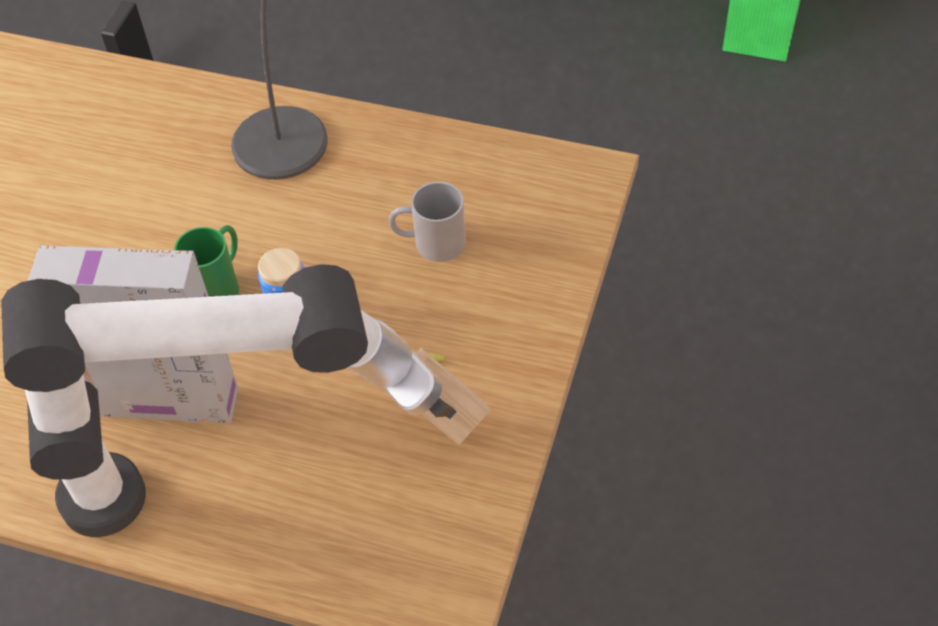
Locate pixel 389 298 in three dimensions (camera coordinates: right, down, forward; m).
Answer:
(-0.117, -0.021, 1.987)

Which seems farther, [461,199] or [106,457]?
[461,199]

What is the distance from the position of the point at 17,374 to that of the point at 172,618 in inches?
49.18

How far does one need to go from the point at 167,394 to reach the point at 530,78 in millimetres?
1844

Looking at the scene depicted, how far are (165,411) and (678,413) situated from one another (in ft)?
4.26

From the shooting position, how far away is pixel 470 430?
180.2cm

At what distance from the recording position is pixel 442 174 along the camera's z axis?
2.13 m

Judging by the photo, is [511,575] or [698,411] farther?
[698,411]

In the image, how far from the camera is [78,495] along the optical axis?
5.687 ft

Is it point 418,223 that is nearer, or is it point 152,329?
point 152,329

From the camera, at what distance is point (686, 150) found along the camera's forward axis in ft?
10.71

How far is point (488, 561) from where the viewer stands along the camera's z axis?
1.73m

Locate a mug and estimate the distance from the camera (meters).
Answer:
(435, 233), 1.969 meters

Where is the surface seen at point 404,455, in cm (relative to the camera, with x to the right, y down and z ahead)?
(-8.7, 19.4, 183.1)

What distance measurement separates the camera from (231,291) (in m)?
1.97

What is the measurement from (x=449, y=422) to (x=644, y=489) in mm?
1036

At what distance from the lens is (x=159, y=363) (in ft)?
5.78

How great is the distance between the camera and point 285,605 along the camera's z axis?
170.9 centimetres
